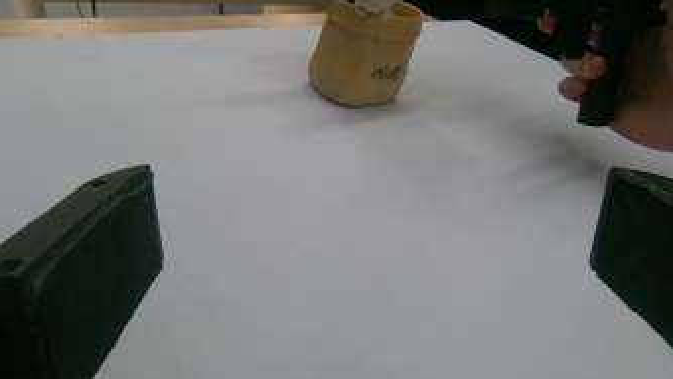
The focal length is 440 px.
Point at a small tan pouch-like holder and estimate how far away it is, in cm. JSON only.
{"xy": [361, 57], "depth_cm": 34.0}
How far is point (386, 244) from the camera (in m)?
0.239
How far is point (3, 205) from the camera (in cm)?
20.2
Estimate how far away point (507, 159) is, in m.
0.352
